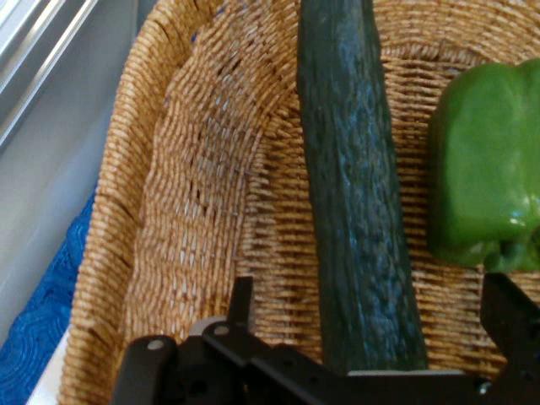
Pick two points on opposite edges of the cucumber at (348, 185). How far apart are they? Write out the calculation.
Actual size ≈ 3.3 cm
Opposite edges: (309, 189), (398, 181)
Apparent size = √((398 - 309)² + (189 - 181)²) = 89 px
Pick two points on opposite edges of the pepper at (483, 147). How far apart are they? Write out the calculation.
Actual size ≈ 7.9 cm
Opposite edges: (483, 65), (483, 263)
Apparent size = 263 - 65 = 198 px
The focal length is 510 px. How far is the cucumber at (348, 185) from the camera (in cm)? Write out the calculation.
Distance from the camera = focal length · actual size / apparent size = 510 · 3.3 / 89 = 18.9 cm
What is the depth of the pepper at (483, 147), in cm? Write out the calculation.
Distance from the camera = focal length · actual size / apparent size = 510 · 7.9 / 198 = 20.3 cm
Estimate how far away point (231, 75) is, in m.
0.24
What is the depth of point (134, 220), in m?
0.18
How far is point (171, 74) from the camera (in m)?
0.20
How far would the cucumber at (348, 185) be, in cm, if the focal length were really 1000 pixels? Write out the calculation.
Distance from the camera = focal length · actual size / apparent size = 1000 · 3.3 / 89 = 37.1 cm
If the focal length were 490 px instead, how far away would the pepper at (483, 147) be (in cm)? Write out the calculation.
Distance from the camera = focal length · actual size / apparent size = 490 · 7.9 / 198 = 19.6 cm
